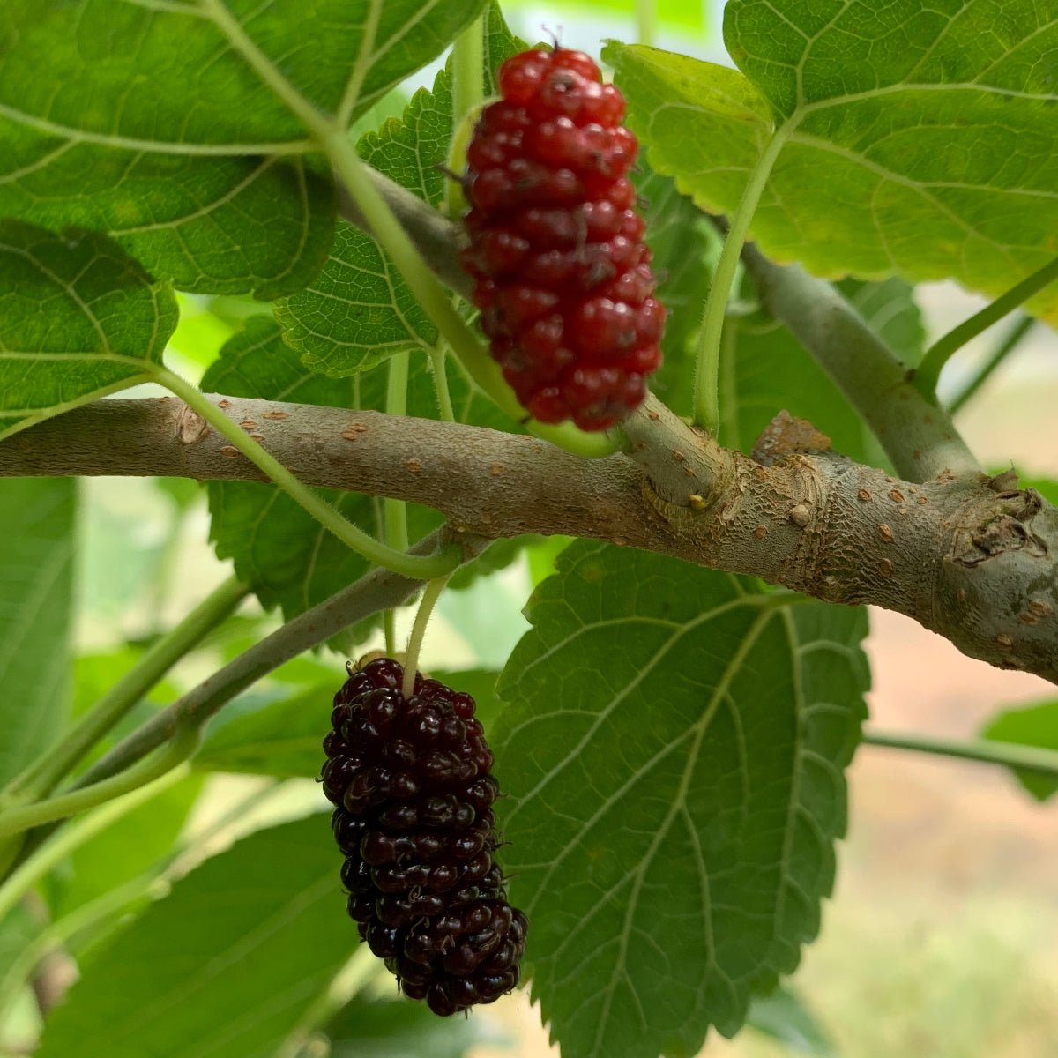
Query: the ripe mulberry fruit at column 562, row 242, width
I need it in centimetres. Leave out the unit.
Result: 1.2
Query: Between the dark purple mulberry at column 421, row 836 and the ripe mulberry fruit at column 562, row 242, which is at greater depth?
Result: dark purple mulberry
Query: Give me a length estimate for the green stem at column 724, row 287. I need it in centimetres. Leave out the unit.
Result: 2.4
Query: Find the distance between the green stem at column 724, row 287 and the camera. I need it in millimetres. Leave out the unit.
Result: 130
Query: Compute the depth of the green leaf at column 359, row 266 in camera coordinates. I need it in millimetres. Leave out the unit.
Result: 142
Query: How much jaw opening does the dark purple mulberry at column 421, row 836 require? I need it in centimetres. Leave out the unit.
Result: 1.2
